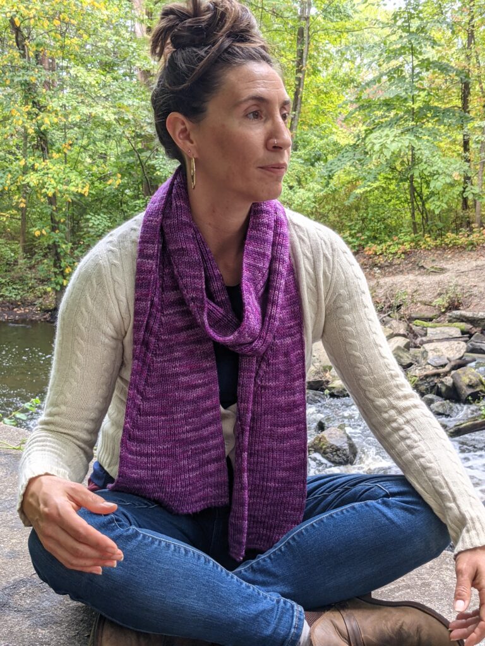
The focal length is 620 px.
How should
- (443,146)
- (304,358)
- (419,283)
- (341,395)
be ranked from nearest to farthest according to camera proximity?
1. (304,358)
2. (341,395)
3. (419,283)
4. (443,146)

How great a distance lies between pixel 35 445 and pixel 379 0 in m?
9.13

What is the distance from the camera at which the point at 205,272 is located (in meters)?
1.39

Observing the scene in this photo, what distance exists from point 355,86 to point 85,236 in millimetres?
4751

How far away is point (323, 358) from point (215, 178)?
4.34 meters

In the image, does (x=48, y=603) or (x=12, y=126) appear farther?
(x=12, y=126)

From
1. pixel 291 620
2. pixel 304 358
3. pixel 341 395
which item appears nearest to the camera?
pixel 291 620

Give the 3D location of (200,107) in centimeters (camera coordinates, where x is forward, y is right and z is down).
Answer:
(138, -9, -48)

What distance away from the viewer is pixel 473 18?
7828 millimetres

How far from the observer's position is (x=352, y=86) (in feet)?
32.9

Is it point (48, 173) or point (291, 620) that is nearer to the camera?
point (291, 620)

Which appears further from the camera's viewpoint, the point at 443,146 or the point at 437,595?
the point at 443,146

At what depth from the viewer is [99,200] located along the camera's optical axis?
9.18 m

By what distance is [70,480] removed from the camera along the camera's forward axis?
1229 mm

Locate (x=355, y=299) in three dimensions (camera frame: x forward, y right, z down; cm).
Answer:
(142, 26, -5)

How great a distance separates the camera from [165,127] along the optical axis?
4.82 feet

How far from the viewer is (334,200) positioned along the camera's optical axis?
988cm

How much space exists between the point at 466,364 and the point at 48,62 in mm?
6395

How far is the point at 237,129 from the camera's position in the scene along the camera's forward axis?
4.43ft

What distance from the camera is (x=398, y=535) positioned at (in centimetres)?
123

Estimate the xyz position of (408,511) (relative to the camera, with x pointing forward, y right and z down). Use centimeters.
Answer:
(125, 33, 38)

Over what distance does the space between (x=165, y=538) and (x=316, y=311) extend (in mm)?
597

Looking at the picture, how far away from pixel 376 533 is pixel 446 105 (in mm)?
8529
